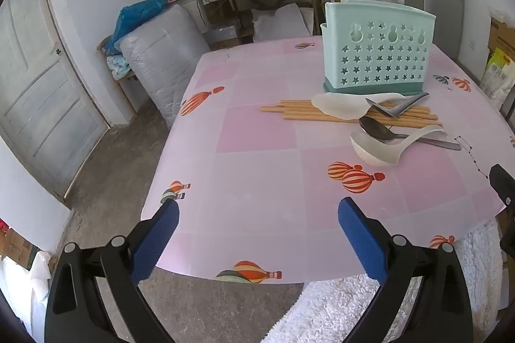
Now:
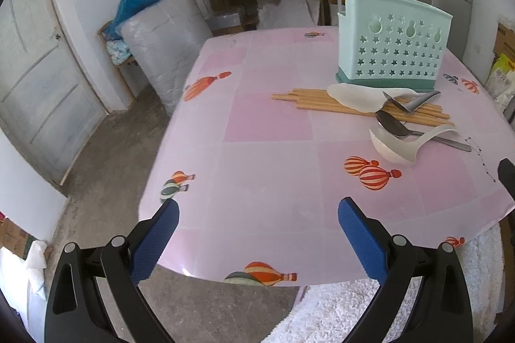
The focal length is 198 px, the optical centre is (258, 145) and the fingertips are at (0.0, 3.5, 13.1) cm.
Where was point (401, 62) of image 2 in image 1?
[385, 68]
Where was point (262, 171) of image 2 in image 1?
[251, 178]
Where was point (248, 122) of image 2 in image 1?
[238, 133]
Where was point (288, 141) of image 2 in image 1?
[274, 150]
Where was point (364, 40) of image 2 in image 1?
[346, 49]
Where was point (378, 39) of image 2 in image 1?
[360, 47]
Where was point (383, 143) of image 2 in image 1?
[363, 148]
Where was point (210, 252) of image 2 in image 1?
[203, 252]
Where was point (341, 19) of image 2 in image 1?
[324, 30]
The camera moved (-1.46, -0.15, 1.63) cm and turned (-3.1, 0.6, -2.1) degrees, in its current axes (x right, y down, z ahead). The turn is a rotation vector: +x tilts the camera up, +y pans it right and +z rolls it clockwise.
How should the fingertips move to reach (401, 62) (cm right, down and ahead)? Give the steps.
In image 1: (385, 68)
Lens distortion: too large to triangulate
Depth by eye ~ 20.1 cm
Right of the camera ~ 19.4 cm
Down from the camera ~ -11.4 cm
Offset = (right, down, depth) - fingertips = (19.4, -11.4, 20.1) - (0.0, 3.5, 13.1) = (19.4, -14.9, 7.0) cm
Is that point where the fingertips would close? no
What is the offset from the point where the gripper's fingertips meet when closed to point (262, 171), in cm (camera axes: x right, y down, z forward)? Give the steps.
In image 1: (251, 178)
Lens distortion: small
With the camera's turn undone = (251, 178) rotated by (3.1, -0.6, 2.1) degrees = (248, 167)
Disparity in x = 248 - 262 = -14 px
Pixels from centre = 248 - 258 = -10 px
Depth = (focal length * move right - pixels from centre * move ahead) / disparity = (198 * (-1.46) - (-10) * 1.63) / (-14) = (-289.08 - (-16.3)) / (-14) = -272.78 / (-14) = 19.5 cm
Right of the camera = (x - centre x) * depth / focal length = (262 - 258) * 19.5 / 198 = 0.4 cm
Down from the camera = (y - centre y) * depth / focal length = (171 - 145) * 19.5 / 198 = 2.6 cm
Offset = (right, down, depth) - fingertips = (0.4, 2.6, 19.5) - (0.0, 3.5, 13.1) = (0.4, -0.9, 6.4) cm
Is that point where the fingertips would close? no
